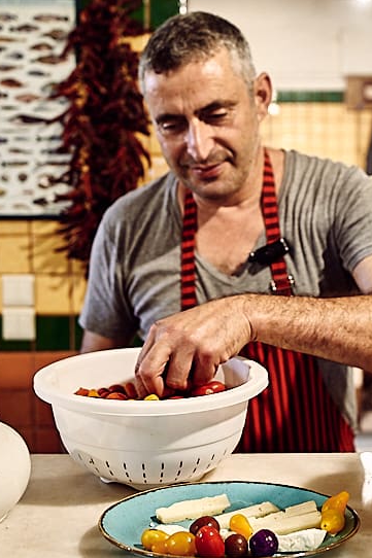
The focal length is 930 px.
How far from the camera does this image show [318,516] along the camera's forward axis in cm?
122

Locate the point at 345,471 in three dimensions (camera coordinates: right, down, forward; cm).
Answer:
(26, 31, 151)

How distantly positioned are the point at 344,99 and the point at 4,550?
5671 mm

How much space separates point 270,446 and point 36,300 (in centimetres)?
131

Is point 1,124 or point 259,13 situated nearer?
point 1,124

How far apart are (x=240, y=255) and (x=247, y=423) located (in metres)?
0.40

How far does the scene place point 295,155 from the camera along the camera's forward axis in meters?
2.26

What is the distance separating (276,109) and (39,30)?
12.3 feet

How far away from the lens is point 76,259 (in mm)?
3077

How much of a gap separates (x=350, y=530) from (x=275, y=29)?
5.52 meters

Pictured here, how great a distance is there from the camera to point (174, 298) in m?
2.21

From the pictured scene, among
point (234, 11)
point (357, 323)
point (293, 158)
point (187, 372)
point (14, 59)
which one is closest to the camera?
point (187, 372)

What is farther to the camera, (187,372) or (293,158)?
(293,158)

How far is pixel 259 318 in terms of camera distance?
1661 millimetres

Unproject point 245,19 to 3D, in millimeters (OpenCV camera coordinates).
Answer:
(407, -1779, 6238)

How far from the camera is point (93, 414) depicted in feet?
4.40

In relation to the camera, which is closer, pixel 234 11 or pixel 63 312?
pixel 63 312

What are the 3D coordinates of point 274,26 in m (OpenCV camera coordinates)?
(0.61, -1.74, 6.28)

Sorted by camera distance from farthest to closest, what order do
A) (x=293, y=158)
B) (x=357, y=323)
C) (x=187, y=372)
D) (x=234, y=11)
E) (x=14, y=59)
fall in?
(x=234, y=11), (x=14, y=59), (x=293, y=158), (x=357, y=323), (x=187, y=372)

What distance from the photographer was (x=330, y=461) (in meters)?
1.56

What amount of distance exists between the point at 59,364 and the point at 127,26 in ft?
5.50

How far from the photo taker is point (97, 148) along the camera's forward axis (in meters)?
3.02

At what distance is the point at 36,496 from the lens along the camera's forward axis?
1.44 m
